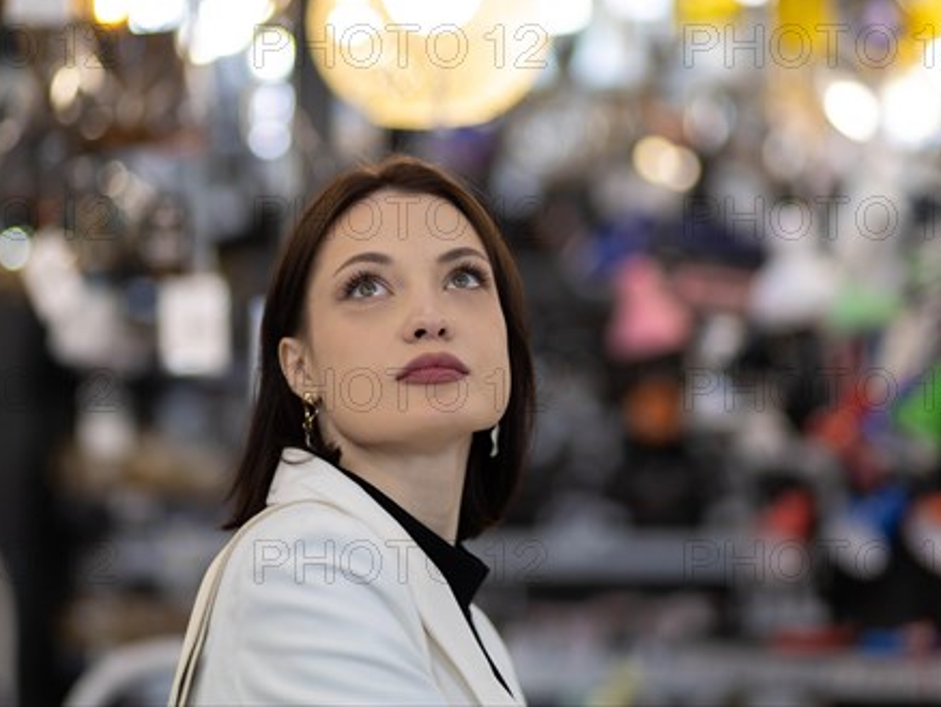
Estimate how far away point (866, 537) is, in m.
8.033
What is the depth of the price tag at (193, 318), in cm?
715.9
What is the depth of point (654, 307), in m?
11.226
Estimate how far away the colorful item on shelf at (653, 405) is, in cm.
1223.5
